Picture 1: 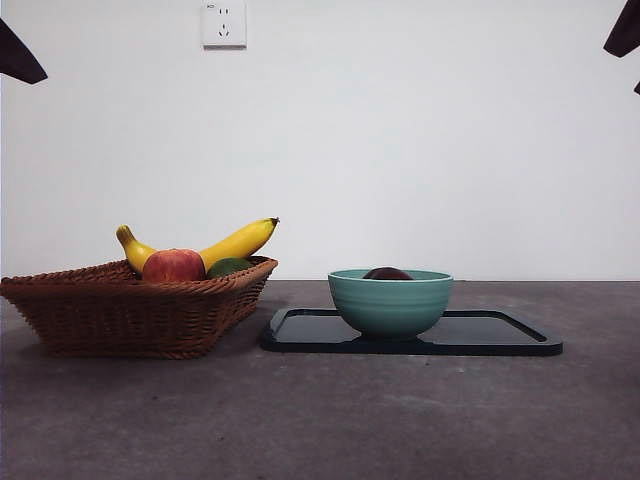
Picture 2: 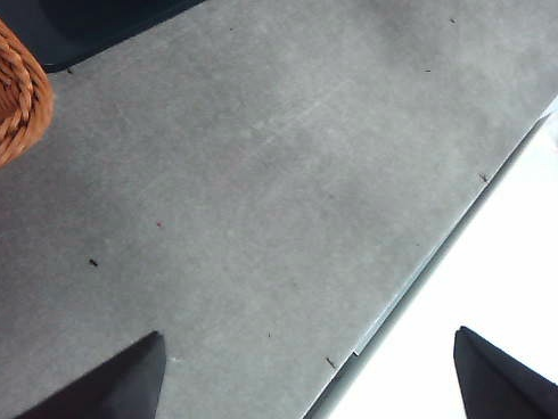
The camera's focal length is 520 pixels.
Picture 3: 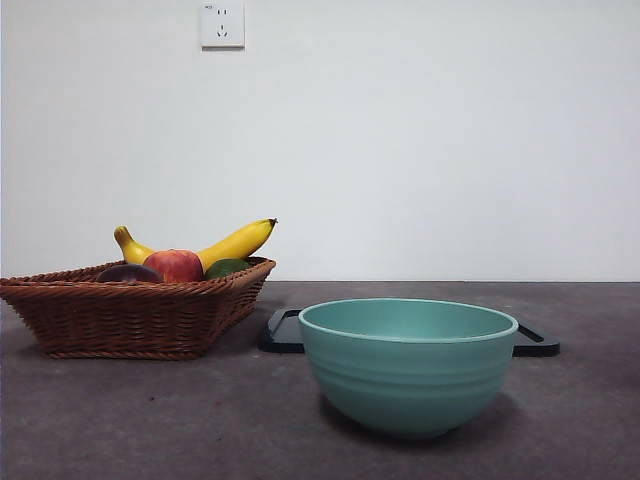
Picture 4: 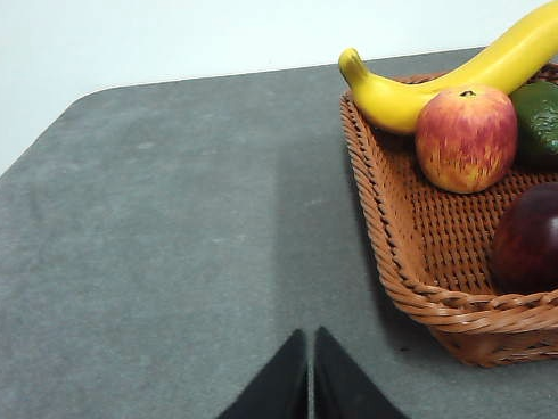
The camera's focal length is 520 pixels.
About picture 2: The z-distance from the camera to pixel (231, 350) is 31.5 cm.
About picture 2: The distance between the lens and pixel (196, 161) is 34.5 cm.
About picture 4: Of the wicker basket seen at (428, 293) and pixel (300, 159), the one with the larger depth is pixel (300, 159).
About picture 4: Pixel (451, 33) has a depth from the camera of 68.7 cm.
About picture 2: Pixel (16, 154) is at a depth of 24.7 cm.
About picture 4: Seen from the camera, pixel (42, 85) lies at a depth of 71.2 cm.
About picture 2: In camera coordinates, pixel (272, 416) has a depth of 31.1 cm.
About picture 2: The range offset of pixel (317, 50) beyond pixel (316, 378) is 8.5 cm.
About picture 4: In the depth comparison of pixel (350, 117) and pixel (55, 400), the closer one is pixel (55, 400).
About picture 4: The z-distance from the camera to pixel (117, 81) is 71.3 cm.
